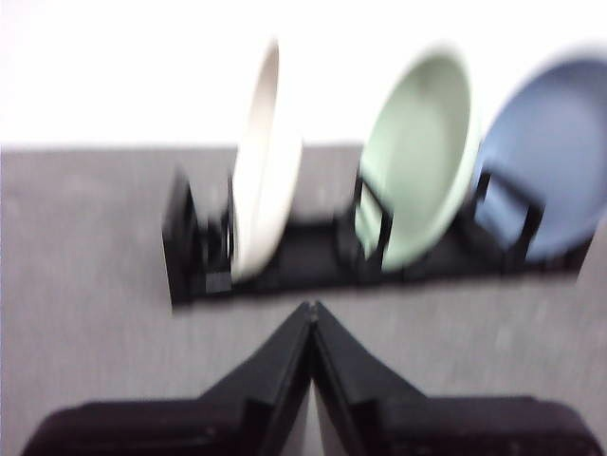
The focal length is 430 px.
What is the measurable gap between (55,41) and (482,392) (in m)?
0.70

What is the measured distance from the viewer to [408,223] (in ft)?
1.30

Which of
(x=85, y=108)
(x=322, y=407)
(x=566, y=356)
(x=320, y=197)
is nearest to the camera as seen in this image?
(x=322, y=407)

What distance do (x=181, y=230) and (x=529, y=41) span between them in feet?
2.33

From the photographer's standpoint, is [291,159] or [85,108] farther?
[85,108]

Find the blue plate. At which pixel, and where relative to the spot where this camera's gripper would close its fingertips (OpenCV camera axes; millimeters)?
(555,157), offset (255, -105, 331)

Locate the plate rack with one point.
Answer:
(285, 261)

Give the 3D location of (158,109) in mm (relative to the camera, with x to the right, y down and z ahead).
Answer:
(-244, -192, 697)

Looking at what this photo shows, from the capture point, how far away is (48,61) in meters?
0.64

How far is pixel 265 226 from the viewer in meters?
0.32

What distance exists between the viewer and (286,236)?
481 mm

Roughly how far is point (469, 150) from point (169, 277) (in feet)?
0.85

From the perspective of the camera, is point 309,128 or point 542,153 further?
point 309,128

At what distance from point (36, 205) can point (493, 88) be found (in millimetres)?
749

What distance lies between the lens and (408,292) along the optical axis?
0.41m

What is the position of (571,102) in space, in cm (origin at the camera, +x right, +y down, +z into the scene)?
(26.9, -13.1, 44.6)

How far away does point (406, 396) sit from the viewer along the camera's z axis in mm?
76

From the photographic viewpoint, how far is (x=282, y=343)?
0.10m

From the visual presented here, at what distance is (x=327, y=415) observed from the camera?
9.6 cm
